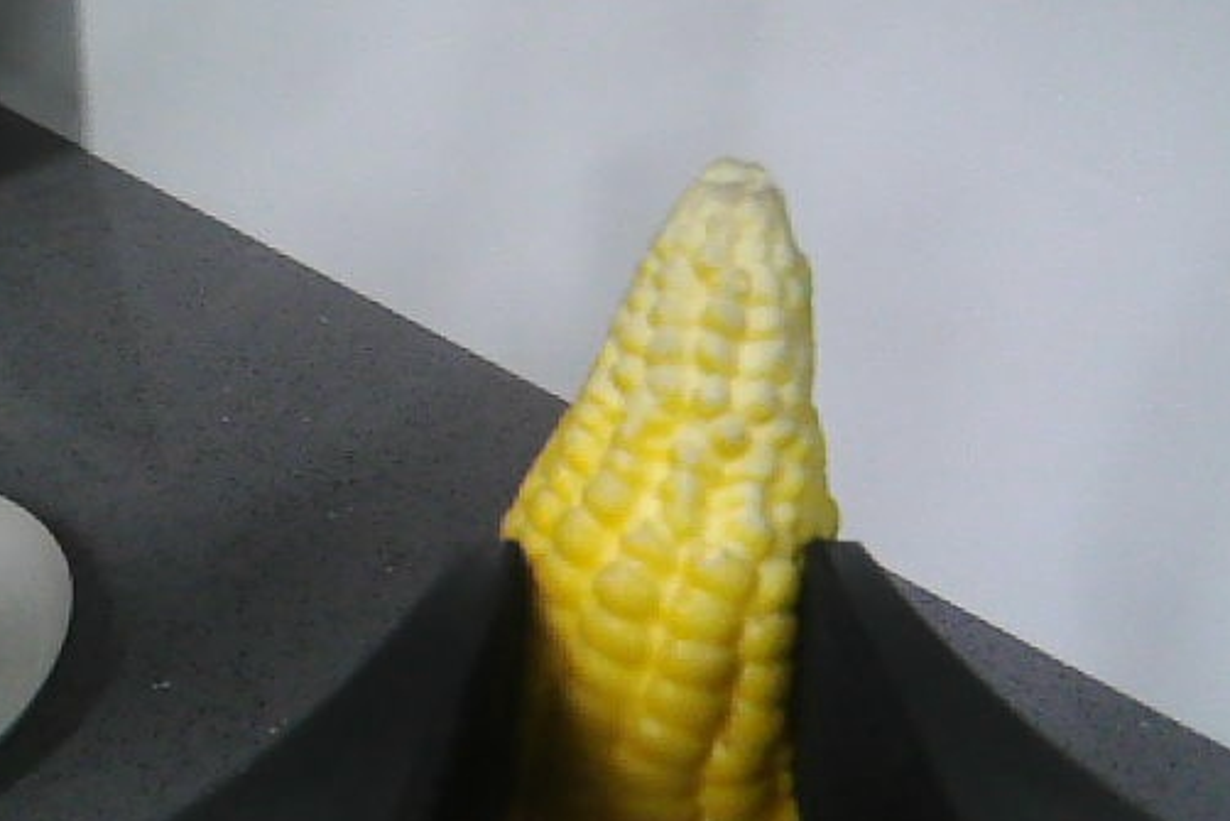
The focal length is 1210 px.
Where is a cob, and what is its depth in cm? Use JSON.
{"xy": [662, 518], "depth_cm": 10.3}
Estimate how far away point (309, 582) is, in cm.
59.0
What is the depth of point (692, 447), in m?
0.10
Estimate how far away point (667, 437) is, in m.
0.10
